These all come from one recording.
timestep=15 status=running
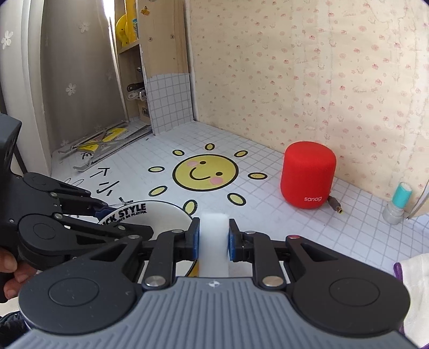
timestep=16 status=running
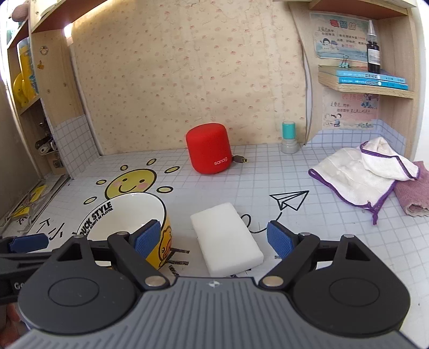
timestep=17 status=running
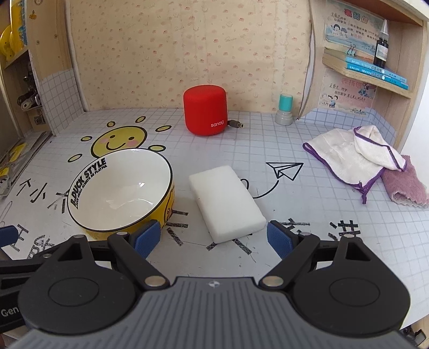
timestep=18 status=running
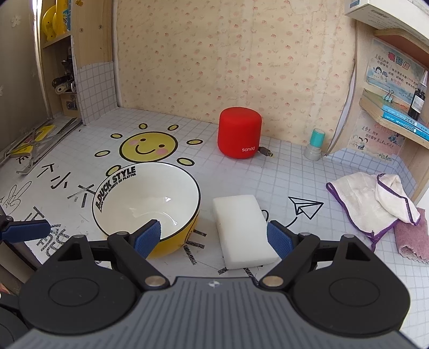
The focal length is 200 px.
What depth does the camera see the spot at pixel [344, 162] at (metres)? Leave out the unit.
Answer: 0.393
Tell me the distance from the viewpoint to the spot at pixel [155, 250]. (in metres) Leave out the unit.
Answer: 0.166
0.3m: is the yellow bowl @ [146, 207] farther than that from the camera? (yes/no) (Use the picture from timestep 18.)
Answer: no
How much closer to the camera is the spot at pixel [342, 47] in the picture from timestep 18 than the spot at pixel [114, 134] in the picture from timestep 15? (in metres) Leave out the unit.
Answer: 0.281
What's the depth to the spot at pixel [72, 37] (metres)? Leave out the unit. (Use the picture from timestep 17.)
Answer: 0.338
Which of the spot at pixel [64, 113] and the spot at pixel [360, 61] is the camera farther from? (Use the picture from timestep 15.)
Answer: spot at pixel [64, 113]
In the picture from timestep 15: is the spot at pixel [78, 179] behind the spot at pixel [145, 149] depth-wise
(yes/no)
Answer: no
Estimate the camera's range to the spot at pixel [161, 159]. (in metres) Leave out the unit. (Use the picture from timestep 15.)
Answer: 0.414
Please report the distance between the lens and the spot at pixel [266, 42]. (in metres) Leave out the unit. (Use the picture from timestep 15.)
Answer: 0.306
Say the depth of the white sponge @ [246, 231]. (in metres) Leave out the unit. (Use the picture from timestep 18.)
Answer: 0.225
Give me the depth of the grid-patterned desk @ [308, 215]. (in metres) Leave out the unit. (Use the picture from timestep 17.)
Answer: 0.227
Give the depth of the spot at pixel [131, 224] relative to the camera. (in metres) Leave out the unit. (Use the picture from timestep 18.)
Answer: 0.223
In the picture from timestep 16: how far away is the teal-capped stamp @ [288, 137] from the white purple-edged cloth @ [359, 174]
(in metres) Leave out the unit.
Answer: 0.163
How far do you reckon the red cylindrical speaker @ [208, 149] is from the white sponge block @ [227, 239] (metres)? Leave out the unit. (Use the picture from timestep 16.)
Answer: 0.175
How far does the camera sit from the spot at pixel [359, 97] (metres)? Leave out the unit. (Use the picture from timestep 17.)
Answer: 0.338
